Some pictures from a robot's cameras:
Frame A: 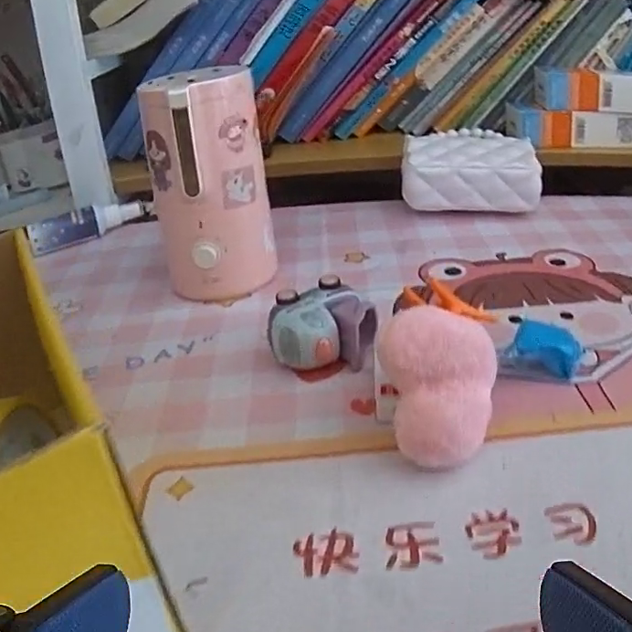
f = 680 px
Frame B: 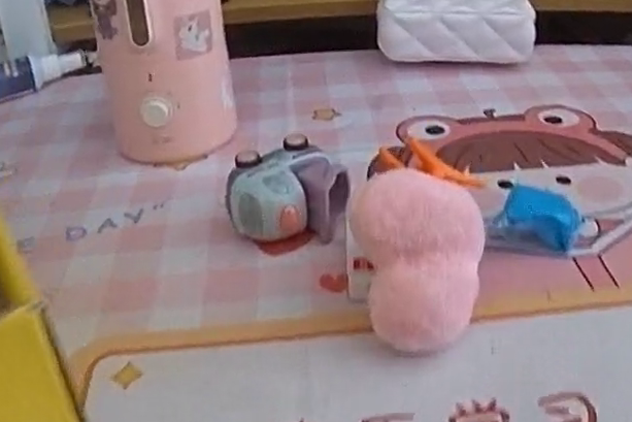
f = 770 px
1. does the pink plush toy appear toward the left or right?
right
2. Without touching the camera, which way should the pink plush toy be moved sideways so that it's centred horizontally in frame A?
left
